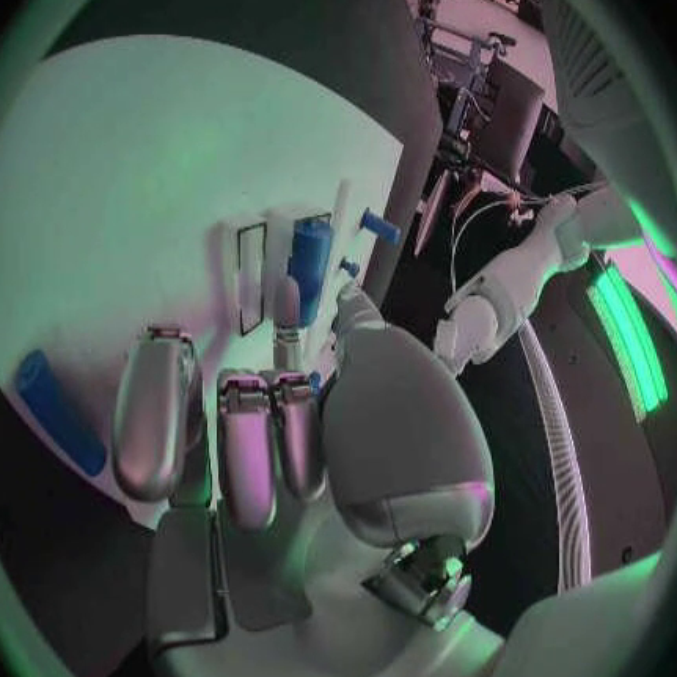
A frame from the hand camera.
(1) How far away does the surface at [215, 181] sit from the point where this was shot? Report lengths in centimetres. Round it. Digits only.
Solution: 7
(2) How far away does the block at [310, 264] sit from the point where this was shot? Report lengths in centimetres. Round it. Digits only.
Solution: 12
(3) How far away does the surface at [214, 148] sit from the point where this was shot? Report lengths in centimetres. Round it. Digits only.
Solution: 7
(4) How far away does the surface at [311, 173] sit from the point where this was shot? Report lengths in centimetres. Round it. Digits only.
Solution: 13
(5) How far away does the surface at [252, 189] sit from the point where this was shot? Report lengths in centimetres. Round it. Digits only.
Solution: 9
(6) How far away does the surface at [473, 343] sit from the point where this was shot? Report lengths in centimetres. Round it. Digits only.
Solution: 29
